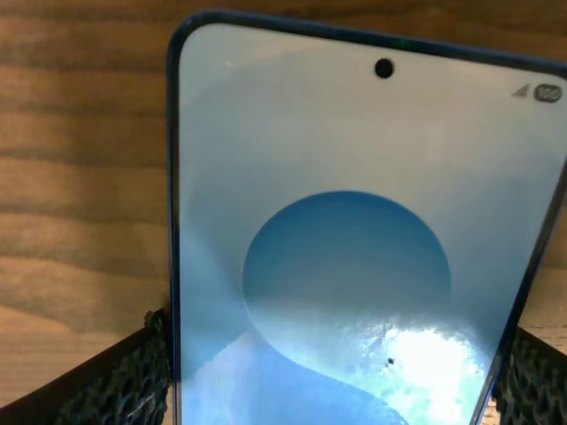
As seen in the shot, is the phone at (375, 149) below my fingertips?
No.
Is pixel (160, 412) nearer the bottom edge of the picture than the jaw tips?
Yes.
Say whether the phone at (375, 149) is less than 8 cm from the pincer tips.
Yes.
